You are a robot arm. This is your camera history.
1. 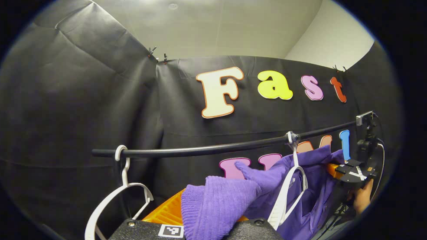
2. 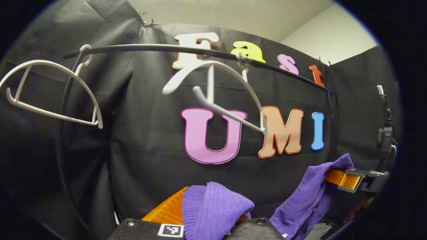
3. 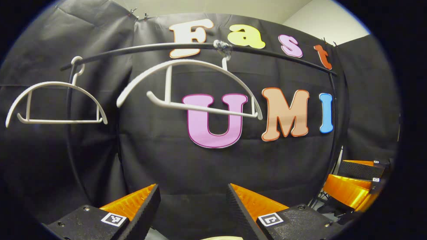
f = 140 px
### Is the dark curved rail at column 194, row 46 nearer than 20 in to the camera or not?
yes

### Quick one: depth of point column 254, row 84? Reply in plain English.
25.8 in from the camera.

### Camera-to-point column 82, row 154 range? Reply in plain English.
Looks like 13.2 in.

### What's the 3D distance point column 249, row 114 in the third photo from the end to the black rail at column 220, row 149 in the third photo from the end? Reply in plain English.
About 19.7 in, straight-line.

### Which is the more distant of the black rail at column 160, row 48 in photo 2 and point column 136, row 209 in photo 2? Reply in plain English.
Point column 136, row 209 in photo 2 is further away.

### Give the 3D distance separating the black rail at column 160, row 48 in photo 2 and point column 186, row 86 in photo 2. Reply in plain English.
About 16.8 in apart.

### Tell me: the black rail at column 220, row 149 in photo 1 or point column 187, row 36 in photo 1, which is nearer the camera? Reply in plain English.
It's the black rail at column 220, row 149 in photo 1.

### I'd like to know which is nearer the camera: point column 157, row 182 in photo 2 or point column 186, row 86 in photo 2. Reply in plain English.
Pretty sure it's point column 157, row 182 in photo 2.

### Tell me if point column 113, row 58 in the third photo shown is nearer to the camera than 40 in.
yes

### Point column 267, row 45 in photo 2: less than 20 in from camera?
no

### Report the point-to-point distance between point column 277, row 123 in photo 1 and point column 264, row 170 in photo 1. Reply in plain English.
~10.9 in

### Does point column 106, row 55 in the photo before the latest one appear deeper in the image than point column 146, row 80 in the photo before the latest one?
no

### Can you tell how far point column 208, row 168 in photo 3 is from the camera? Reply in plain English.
Depth: 25.0 in.

